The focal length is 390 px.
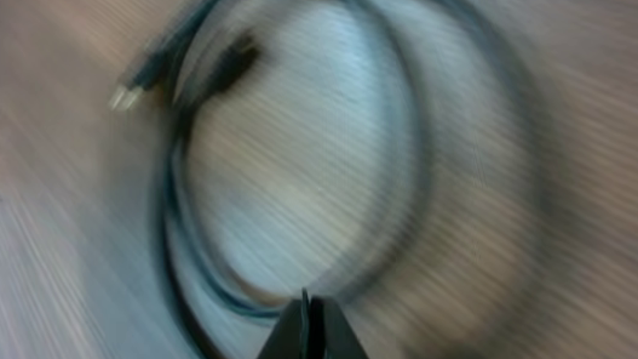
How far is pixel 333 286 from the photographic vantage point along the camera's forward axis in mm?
133

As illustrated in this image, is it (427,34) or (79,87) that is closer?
(427,34)

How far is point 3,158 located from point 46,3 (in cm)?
12.2

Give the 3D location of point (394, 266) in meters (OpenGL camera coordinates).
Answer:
(0.023, -0.027, -0.122)

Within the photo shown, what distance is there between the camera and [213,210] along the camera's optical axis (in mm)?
165

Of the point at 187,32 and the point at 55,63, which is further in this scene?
the point at 55,63

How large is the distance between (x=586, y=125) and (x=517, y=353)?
0.198 ft

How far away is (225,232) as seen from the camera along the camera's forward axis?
6.34 inches

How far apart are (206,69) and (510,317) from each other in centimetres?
14.6

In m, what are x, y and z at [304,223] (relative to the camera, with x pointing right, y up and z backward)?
(-0.005, -0.016, -0.140)

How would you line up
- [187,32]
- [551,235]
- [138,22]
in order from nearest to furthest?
[551,235] < [187,32] < [138,22]

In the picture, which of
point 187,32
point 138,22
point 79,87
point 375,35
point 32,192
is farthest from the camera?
point 32,192

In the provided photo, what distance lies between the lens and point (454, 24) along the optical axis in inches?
4.43

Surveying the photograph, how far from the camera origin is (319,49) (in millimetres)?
138

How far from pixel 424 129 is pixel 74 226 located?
0.213 m

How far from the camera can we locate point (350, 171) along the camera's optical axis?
0.130m

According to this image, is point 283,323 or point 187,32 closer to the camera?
point 283,323

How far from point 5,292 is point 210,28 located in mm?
262

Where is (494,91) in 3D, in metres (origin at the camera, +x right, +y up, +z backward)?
(0.048, 0.024, -0.107)

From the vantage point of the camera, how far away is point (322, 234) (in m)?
0.136

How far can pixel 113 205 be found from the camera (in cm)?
20.7

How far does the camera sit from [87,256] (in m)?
0.220
